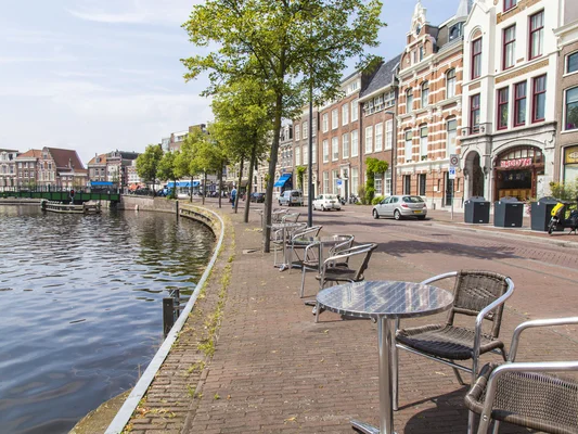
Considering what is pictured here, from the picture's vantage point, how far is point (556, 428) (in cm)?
207

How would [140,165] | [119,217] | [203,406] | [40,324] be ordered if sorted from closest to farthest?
[203,406]
[40,324]
[119,217]
[140,165]

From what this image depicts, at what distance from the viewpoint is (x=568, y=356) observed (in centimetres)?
431

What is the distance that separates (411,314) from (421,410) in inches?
41.1

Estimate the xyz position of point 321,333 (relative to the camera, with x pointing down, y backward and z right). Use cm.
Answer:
(130, -513, 36)

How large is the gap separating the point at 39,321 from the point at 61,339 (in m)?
1.39

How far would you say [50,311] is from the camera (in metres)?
9.38

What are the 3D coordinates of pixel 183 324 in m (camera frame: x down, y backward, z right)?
(1.33, -5.66, -1.30)

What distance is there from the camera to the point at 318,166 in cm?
5429

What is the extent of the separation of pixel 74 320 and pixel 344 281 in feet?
17.7

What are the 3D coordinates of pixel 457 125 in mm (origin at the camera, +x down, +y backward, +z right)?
(-6047, -30325, 11090)

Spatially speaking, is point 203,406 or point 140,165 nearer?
point 203,406

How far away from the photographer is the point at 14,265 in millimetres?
15325

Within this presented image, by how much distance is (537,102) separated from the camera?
952 inches

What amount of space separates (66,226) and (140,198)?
921 inches

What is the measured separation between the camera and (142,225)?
3277 centimetres

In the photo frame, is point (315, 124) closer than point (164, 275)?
No

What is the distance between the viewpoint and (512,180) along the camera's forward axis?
26077 mm

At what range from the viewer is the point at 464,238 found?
1544cm

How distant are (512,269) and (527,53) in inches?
788

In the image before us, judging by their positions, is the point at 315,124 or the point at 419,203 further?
the point at 315,124

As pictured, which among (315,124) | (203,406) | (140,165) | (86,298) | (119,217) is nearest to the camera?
(203,406)

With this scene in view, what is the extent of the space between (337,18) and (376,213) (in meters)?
16.3
